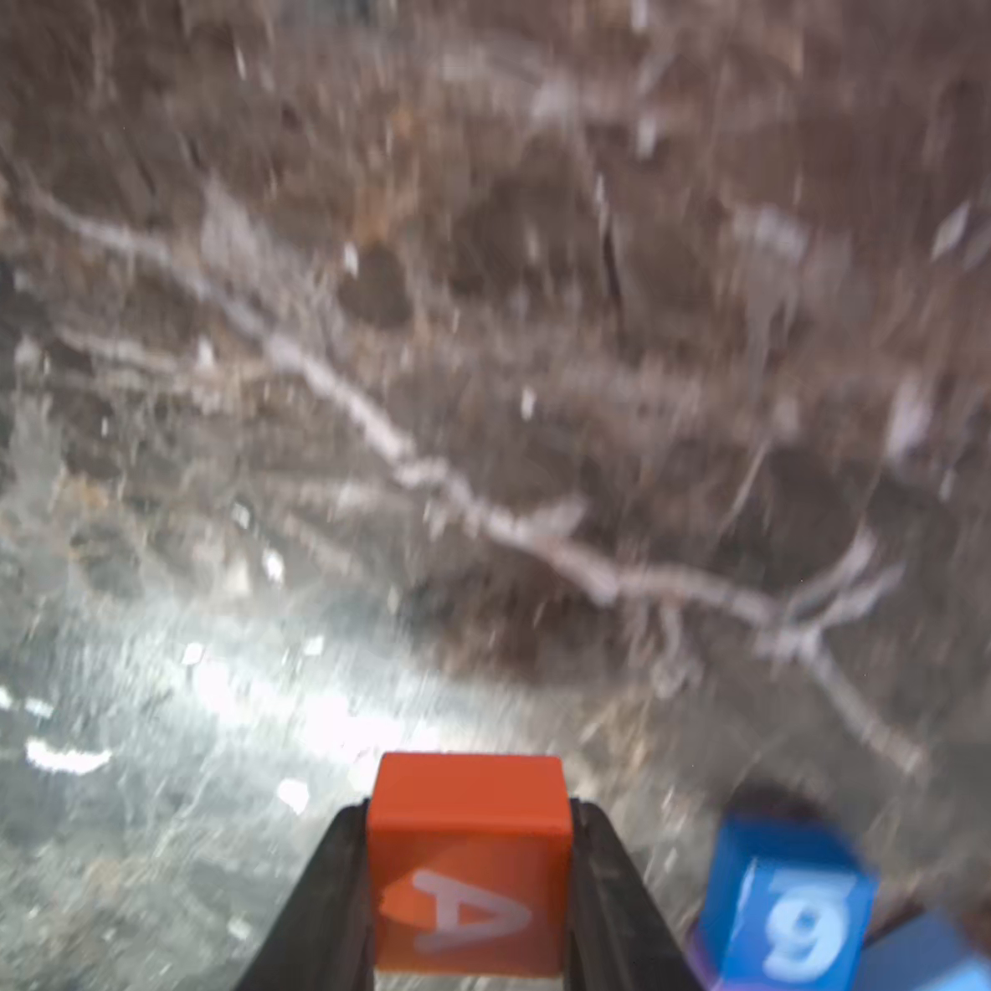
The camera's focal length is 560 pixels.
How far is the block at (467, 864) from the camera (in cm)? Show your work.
Real span: about 2.9 cm
Edges: (368, 862), (569, 867)
Span in pixels = sqrt((569 - 368)^2 + (867 - 862)^2) = 201 px
Depth = focal length * real span / span in pixels = 560 * 2.9 / 201 = 8.1 cm
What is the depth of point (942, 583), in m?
0.13
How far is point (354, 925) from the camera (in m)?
0.08
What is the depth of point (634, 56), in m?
0.11
